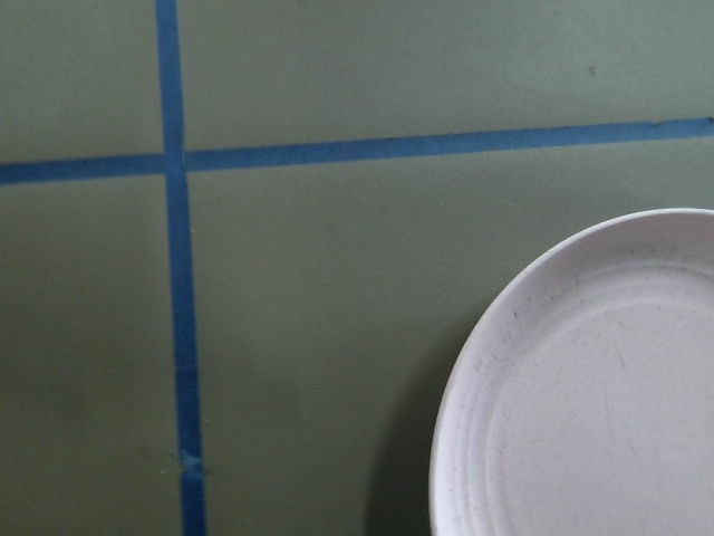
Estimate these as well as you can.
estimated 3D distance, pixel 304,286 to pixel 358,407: 5.9 cm
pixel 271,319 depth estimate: 23.0 cm
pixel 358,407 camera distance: 22.9 cm
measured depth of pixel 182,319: 22.7 cm
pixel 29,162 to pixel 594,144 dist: 26.2 cm
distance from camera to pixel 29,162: 22.9 cm
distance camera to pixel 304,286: 23.3 cm
